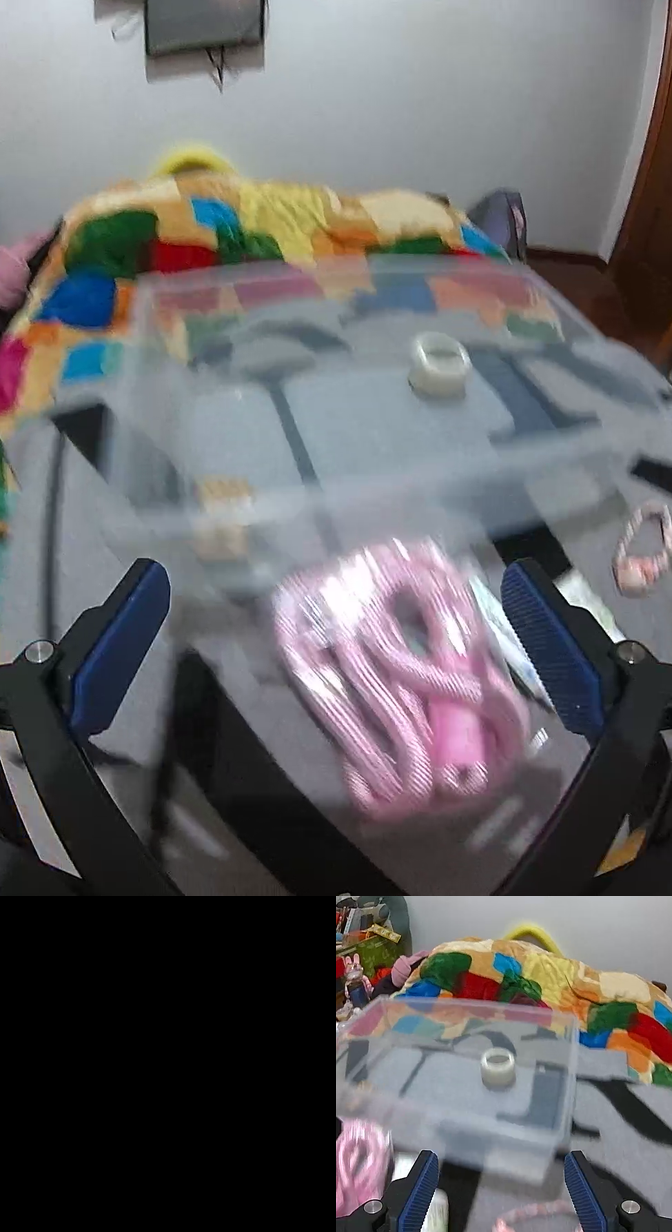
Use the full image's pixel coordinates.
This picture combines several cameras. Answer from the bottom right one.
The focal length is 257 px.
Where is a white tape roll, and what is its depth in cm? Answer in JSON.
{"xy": [499, 1068], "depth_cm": 26.6}
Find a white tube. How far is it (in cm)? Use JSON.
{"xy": [436, 1222], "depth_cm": 15.7}
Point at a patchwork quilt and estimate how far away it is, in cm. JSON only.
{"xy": [546, 984], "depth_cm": 75.9}
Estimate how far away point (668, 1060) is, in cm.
51.0
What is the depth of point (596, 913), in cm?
118.7
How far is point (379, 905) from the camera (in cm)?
128.0
